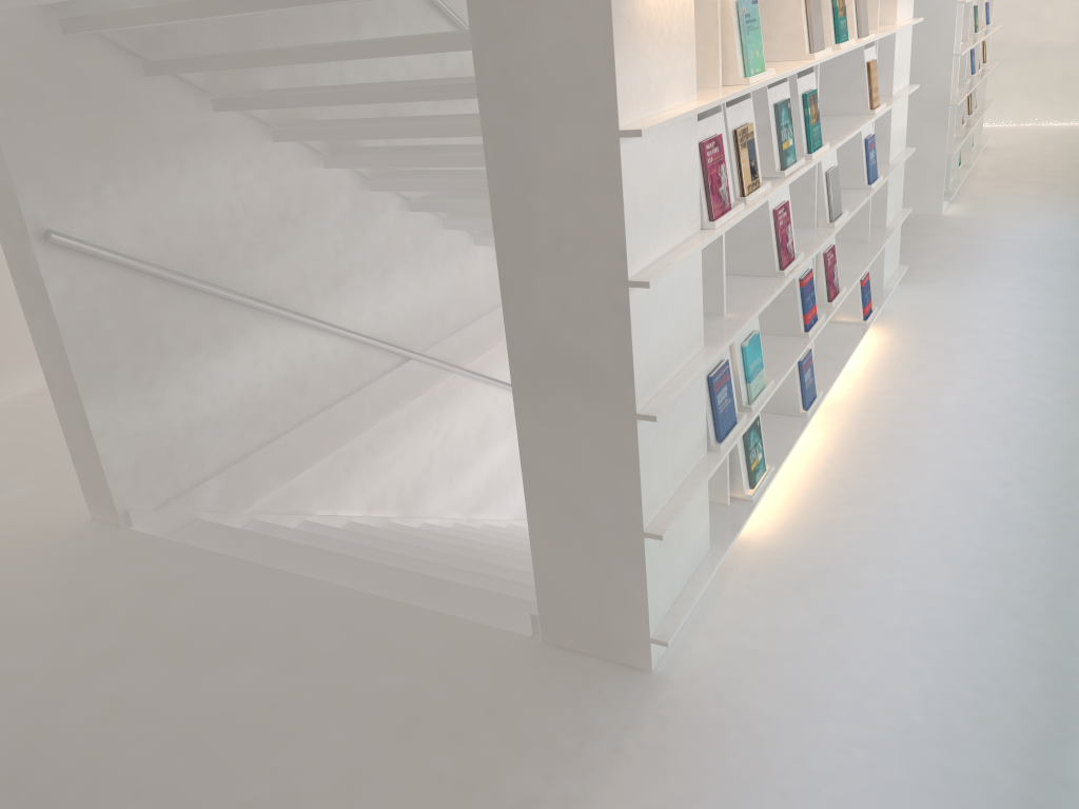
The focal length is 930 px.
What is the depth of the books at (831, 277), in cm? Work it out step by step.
Edges: (828, 247), (833, 300)
Physical size ≈ 21.9 cm
Size in the image = √((833 - 828)² + (300 - 247)²) = 53 px
Depth = focal length × physical size / size in the image = 930 × 21.9 / 53 = 384.3 cm
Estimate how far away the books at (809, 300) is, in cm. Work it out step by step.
Edges: (805, 272), (811, 328)
Physical size ≈ 21.8 cm
Size in the image = √((811 - 805)² + (328 - 272)²) = 56 px
Depth = focal length × physical size / size in the image = 930 × 21.8 / 56 = 362.0 cm
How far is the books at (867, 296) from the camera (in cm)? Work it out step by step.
Edges: (864, 275), (868, 319)
Physical size ≈ 21.8 cm
Size in the image = √((868 - 864)² + (319 - 275)²) = 44 px
Depth = focal length × physical size / size in the image = 930 × 21.8 / 44 = 460.8 cm
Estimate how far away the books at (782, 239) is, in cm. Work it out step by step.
Edges: (781, 203), (788, 266)
Physical size ≈ 21.5 cm
Size in the image = √((788 - 781)² + (266 - 203)²) = 63 px
Depth = focal length × physical size / size in the image = 930 × 21.5 / 63 = 317.4 cm
